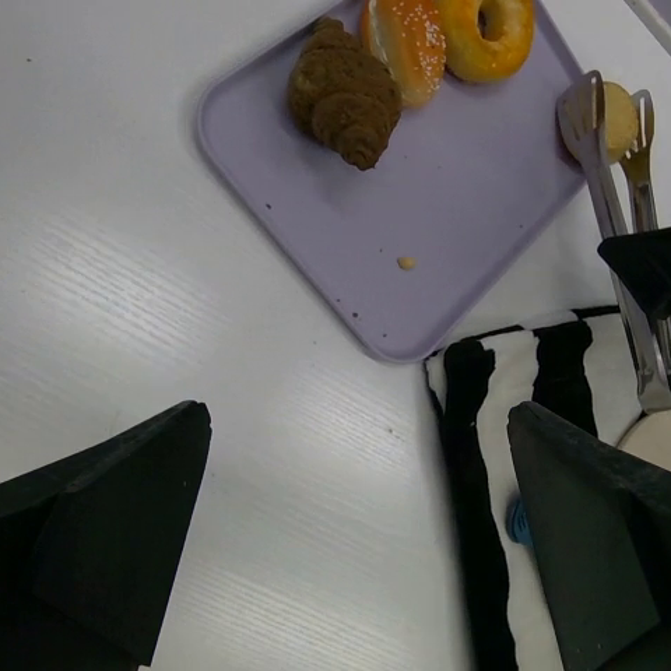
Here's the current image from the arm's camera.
the striped cloth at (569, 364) left/right of gripper: Right.
tool tip to the striped cloth along axis: 0.173 meters.
the tray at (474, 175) left/right of gripper: Right.
the orange-dusted bagel at (401, 34) horizontal side vs hand: Right.
camera range to the tray: 0.407 meters.
the orange-dusted bagel at (401, 34) camera range: 0.341 meters.
